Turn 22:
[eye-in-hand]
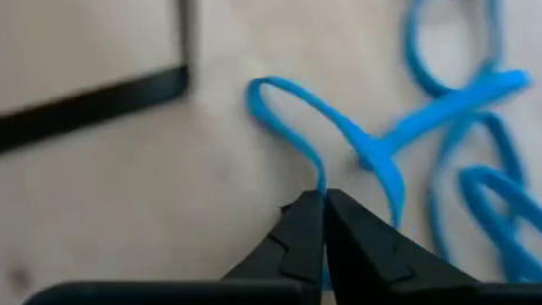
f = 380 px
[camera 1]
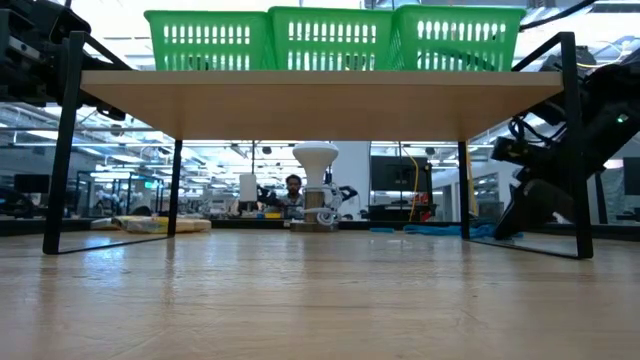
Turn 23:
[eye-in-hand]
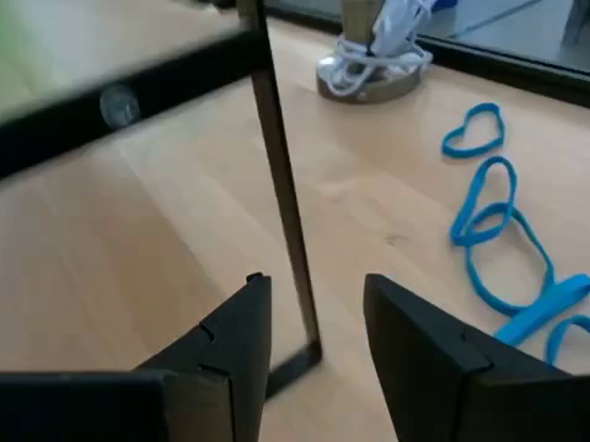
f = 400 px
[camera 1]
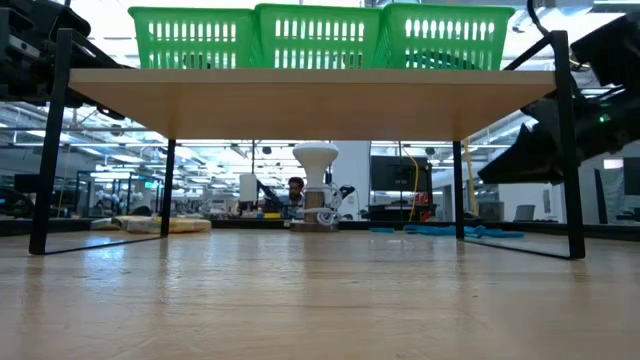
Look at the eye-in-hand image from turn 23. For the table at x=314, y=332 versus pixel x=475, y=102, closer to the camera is the table at x=314, y=332.
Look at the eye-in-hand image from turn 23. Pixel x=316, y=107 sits 35.8 cm from the camera.
